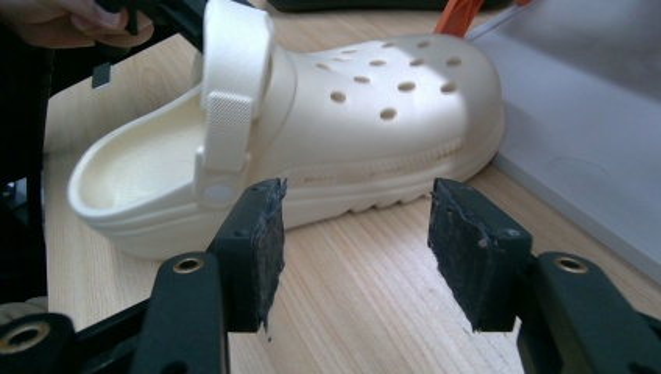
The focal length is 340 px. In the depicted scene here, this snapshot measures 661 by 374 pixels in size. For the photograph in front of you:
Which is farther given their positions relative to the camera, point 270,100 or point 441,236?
point 270,100

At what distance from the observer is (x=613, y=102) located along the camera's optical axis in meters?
0.22

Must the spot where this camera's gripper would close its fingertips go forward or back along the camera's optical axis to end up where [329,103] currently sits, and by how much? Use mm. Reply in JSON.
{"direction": "forward", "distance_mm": 63}

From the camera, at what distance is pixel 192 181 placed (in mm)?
175

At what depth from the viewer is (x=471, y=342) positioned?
16.3 cm

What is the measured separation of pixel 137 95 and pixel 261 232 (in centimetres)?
35.2

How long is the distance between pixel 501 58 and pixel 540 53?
2.8cm

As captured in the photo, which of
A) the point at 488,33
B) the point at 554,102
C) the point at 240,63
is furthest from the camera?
the point at 488,33

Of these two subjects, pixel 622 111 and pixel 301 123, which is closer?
pixel 301 123

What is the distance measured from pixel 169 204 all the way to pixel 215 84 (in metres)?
0.08

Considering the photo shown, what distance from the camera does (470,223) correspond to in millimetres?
81

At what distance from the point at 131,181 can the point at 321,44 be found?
8.88 inches

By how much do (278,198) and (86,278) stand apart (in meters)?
0.22

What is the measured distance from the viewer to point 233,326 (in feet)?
0.25

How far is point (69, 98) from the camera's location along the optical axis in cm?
38.3

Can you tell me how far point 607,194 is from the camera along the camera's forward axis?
183 mm

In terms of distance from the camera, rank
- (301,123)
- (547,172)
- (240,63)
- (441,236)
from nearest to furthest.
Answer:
(441,236)
(240,63)
(301,123)
(547,172)

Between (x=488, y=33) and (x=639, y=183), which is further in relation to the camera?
(x=488, y=33)

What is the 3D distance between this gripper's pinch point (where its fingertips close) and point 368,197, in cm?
9.6

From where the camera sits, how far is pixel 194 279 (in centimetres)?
6.5

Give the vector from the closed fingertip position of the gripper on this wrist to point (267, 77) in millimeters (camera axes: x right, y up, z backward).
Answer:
(-38, 60, -46)

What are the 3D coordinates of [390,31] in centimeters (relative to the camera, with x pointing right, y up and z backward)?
(6.0, 15.2, -32.8)

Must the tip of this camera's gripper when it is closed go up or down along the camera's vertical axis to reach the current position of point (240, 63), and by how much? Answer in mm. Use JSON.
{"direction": "up", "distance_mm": 63}

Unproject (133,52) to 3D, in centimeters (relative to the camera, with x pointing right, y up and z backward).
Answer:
(-24.6, 17.1, -42.2)

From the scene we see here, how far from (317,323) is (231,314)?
4.65 inches

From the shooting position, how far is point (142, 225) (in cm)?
19.2

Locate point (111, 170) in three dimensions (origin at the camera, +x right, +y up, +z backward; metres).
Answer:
(-0.134, 0.011, -0.207)
